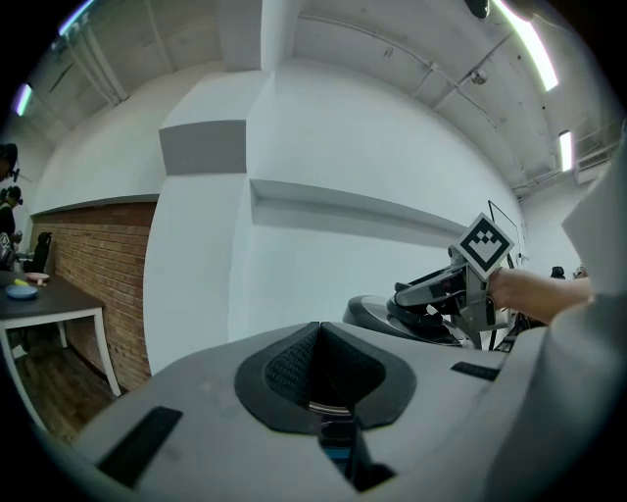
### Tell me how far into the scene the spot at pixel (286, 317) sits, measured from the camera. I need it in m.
0.646

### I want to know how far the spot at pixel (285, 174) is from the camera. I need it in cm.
56.3

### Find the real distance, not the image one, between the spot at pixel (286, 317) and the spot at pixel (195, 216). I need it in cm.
56.7

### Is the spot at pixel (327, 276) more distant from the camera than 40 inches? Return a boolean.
false

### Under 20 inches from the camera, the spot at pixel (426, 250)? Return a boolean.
false

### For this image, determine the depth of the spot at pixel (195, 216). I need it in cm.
44.9

